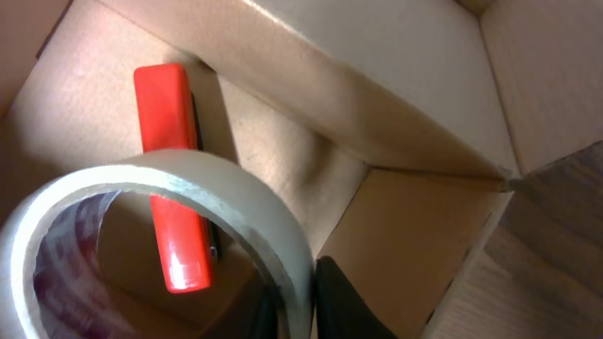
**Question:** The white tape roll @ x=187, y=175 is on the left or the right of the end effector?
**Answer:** Going by the photo, left.

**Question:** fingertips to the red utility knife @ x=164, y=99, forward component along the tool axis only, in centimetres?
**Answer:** Looks like 6.8 cm.

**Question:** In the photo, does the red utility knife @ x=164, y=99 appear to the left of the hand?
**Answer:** yes

